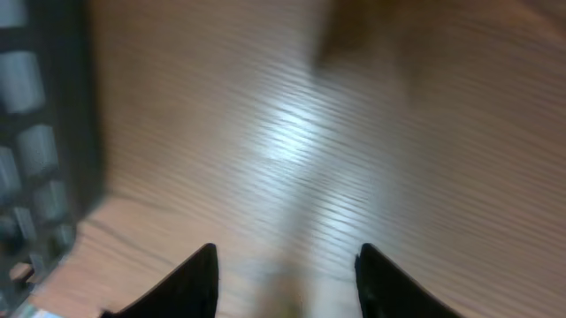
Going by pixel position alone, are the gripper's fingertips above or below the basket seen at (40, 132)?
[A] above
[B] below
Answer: B
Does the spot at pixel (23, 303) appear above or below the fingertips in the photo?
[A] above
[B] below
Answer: B
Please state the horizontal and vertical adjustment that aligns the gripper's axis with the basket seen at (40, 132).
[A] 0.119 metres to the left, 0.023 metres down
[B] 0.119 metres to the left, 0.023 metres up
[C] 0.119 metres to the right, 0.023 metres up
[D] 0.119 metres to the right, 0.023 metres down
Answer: B
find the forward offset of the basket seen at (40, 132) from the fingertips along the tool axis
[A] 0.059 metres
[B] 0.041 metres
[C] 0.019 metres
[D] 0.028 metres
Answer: A
